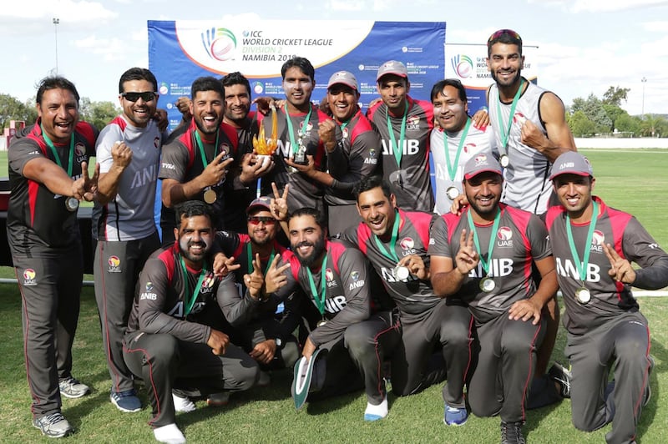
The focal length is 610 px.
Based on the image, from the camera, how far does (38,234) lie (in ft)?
14.9

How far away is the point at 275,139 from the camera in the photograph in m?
5.37

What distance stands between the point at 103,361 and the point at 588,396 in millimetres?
4293

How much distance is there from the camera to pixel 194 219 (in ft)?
15.6

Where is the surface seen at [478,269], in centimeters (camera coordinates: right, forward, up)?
(111, 473, -37)

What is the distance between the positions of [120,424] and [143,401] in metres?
0.46

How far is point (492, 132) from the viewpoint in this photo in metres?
5.40

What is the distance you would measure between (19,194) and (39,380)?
4.49 feet

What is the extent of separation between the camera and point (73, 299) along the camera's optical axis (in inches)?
195

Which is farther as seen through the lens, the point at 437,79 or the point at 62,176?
the point at 437,79

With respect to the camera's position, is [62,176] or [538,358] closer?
[62,176]

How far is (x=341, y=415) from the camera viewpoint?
4.70 metres

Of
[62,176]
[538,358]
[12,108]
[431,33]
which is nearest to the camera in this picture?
[62,176]

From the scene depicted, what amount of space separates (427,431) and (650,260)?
76.1 inches

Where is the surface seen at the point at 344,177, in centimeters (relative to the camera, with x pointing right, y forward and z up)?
(10, 571, 42)

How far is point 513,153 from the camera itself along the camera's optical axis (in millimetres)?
5273

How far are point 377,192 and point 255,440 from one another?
2080 mm

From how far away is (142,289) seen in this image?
463cm

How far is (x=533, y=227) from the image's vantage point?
462 centimetres

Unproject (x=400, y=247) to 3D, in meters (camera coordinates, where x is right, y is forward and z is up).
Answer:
(0.55, 5.07, -0.21)

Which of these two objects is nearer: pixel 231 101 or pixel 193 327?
pixel 193 327

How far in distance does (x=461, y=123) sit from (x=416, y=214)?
96 centimetres

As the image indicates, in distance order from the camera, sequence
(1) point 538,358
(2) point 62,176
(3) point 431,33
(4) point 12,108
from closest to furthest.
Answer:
(2) point 62,176, (1) point 538,358, (3) point 431,33, (4) point 12,108
